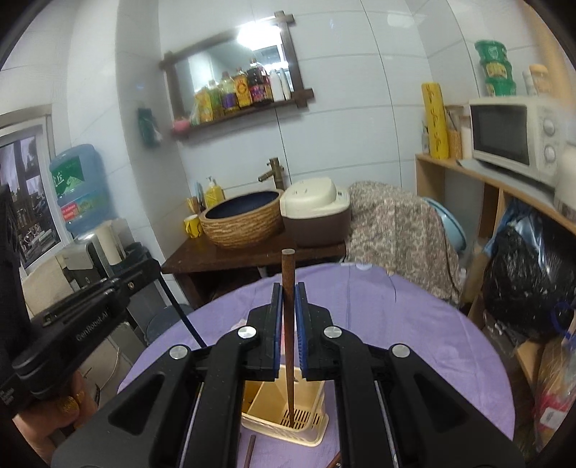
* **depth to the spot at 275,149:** 1.07 m.
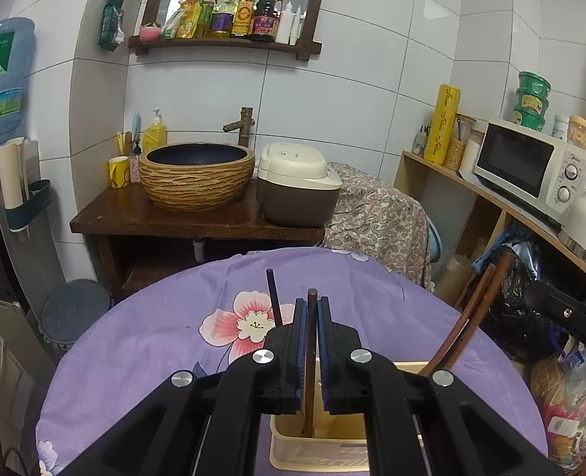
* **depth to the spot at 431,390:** 0.06 m.
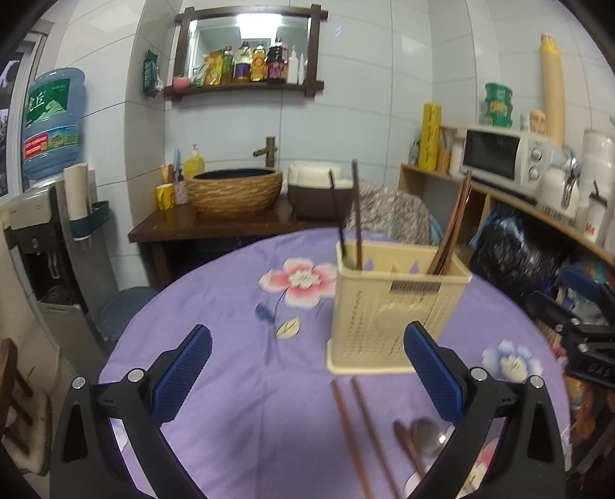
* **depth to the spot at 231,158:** 1.08 m.
